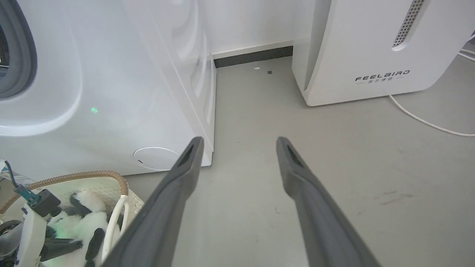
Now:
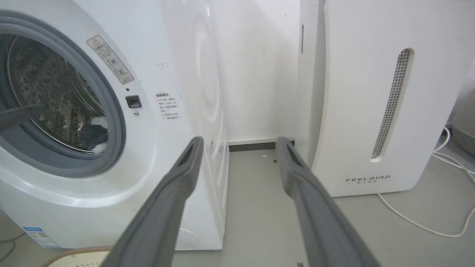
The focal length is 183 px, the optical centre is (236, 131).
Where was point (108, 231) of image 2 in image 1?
[79, 160]
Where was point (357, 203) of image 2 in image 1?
[364, 108]
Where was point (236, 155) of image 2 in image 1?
[224, 71]
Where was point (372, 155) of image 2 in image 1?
[393, 43]
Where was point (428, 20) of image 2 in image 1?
out of view
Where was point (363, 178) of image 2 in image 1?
[377, 76]
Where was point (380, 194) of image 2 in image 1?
[391, 96]
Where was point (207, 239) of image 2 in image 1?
hidden
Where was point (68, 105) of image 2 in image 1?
out of view
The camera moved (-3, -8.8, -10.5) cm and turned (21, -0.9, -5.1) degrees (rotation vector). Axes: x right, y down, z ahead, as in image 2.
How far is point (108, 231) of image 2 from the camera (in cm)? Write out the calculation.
In image 1: (79, 160)
Lens distortion: small
Without the rotation = (79, 160) rotated by (-21, 0.9, 5.1) degrees = (60, 219)
Disparity in x = 60 - 108 = -48 px
Pixels from centre = 60 - 236 = -176 px
Depth = (focal length * move right - pixels from centre * move ahead) / disparity = (183 * (-3) - (-176) * (-10.5)) / (-48) = (-549 - 1848) / (-48) = -2397 / (-48) = 49.9 cm
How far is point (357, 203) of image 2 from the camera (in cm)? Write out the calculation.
In image 1: (364, 108)
Lens distortion: small
Without the rotation = (364, 108) rotated by (-21, 0.9, 5.1) degrees = (371, 189)
Disparity in x = 371 - 357 = 14 px
Pixels from centre = 371 - 236 = 135 px
Depth = (focal length * move right - pixels from centre * move ahead) / disparity = (183 * (-3) - 135 * (-10.5)) / 14 = (-549 - (-1417.5)) / 14 = 868.5 / 14 = 62.0 cm
